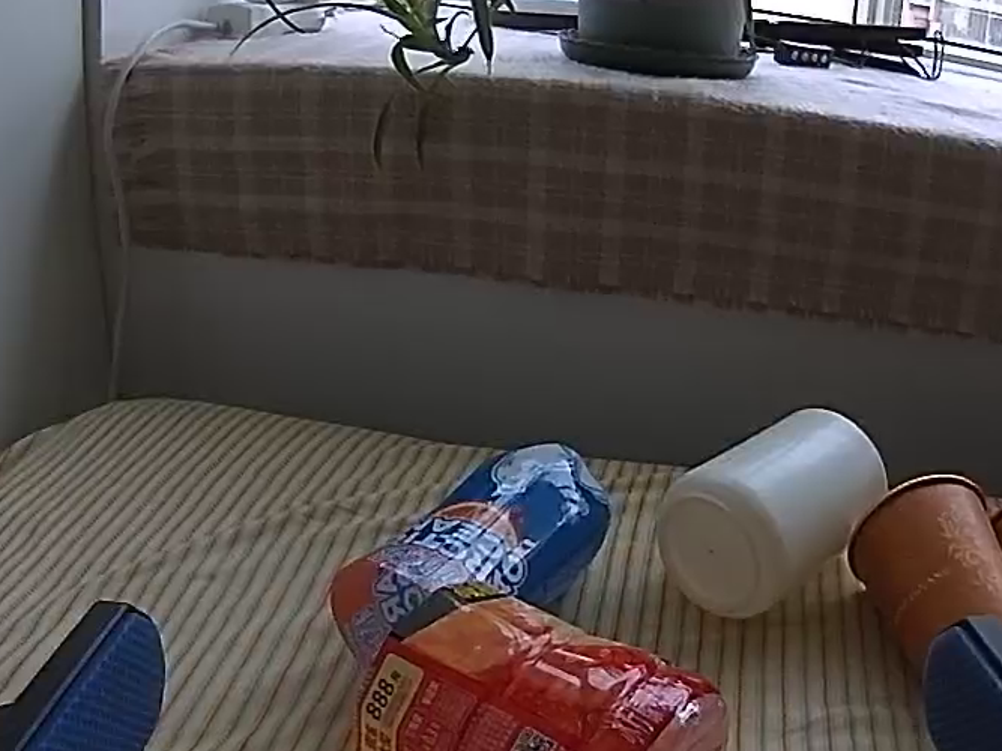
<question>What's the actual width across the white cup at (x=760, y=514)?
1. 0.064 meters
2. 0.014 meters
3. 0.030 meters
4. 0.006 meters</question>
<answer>1</answer>
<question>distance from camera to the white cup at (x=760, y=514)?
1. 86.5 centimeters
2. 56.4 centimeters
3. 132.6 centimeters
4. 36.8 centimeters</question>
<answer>4</answer>
